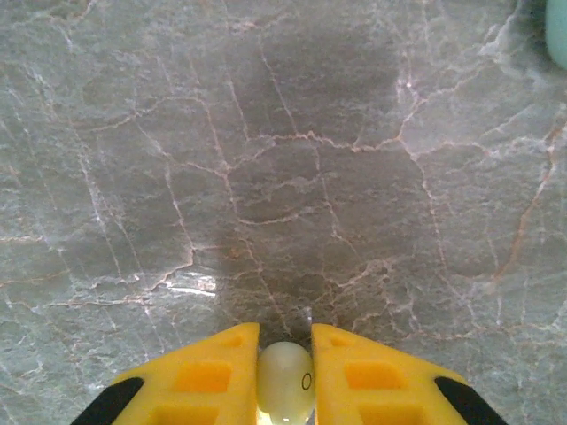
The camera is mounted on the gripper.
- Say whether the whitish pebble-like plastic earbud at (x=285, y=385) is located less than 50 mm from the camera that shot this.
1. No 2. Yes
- 1
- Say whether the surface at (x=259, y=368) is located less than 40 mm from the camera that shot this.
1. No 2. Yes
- 1
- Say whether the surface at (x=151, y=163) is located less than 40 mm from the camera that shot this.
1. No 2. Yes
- 1
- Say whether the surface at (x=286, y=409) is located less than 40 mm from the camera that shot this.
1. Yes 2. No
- 2
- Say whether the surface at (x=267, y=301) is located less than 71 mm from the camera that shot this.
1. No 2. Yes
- 1
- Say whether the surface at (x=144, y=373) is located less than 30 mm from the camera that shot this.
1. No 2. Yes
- 1
